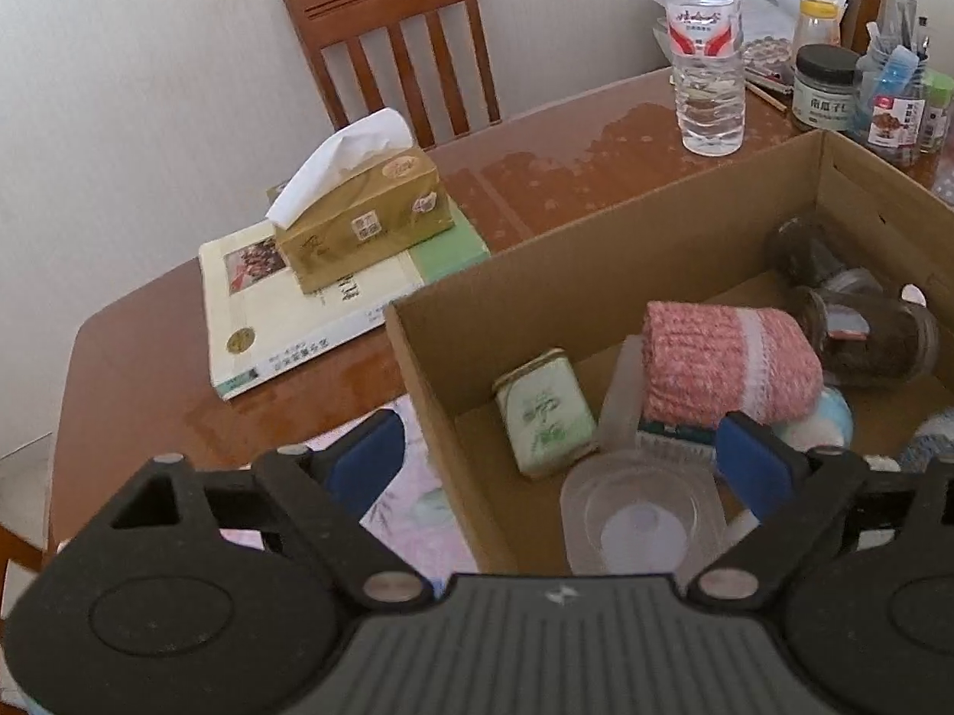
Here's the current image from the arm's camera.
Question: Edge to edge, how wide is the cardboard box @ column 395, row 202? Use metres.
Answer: about 0.066 m

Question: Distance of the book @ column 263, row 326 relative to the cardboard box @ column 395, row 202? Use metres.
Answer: about 0.139 m

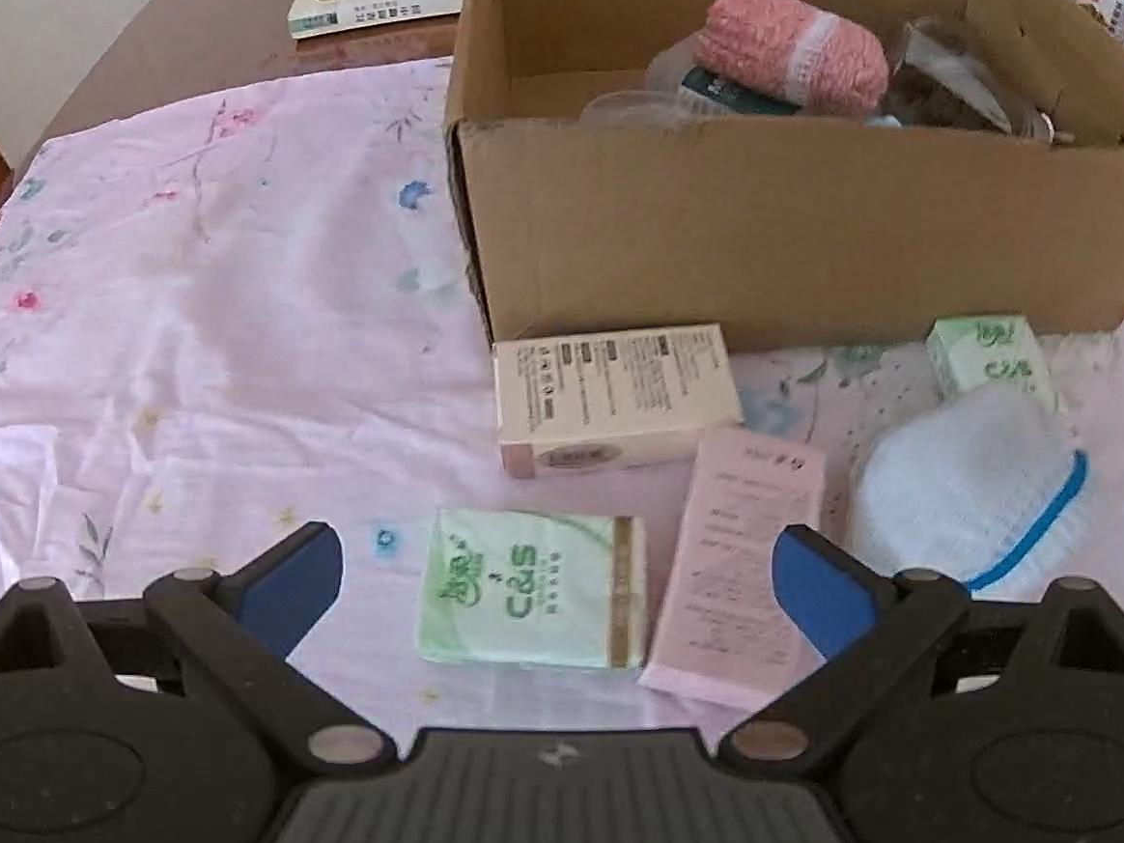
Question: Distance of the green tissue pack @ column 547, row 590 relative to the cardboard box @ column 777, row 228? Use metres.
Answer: about 0.127 m

